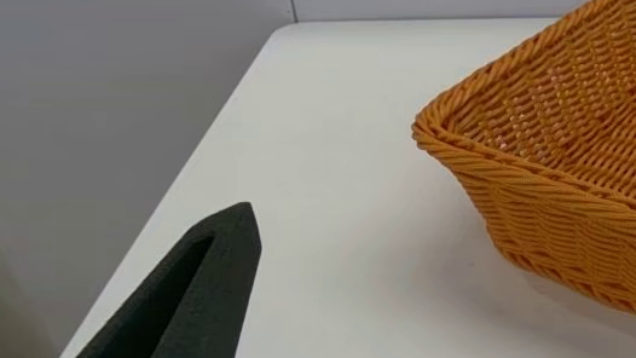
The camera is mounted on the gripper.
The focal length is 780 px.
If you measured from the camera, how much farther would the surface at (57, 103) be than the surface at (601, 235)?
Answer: My estimate is 19.8 inches.
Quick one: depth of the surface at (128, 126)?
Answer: Maybe 33.6 inches.
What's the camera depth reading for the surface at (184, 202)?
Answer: I'd estimate 20.9 inches.
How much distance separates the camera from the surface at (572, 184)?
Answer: I'd estimate 13.7 inches.
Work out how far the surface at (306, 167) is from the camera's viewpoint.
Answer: Maybe 21.5 inches.
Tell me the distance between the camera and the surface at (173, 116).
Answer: I'd say 32.9 inches.
